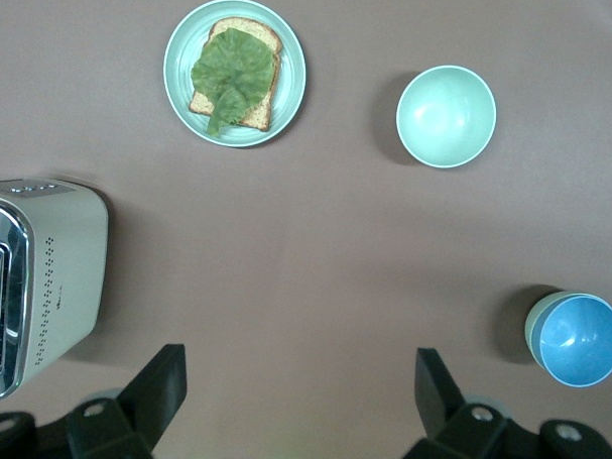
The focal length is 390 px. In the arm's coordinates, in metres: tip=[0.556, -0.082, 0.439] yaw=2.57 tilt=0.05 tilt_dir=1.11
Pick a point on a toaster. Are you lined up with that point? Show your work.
Toaster: pixel (52, 219)
Spot straight below the gripper: (317, 223)
Gap right in the picture ~ -0.319 m
Gap up in the picture ~ 0.029 m
Picture right, in the arm's axes = (cos(yaw), sin(yaw)) = (cos(2.57), sin(2.57)) = (-0.841, 0.541)
Picture up, in the arm's axes = (-sin(yaw), cos(yaw)) = (-0.541, -0.841)
Move = gap right * picture right + gap up * picture up = -0.319 * (-0.841, 0.541) + 0.029 * (-0.541, -0.841) = (0.253, -0.197) m
Target = tip + move = (0.556, -0.082) + (0.253, -0.197) = (0.809, -0.279) m
Distance to move = sqrt(0.253**2 + (-0.197)**2) = 0.321 m
Lined up (within 0.02 m)? 0.321 >= 0.02, so no
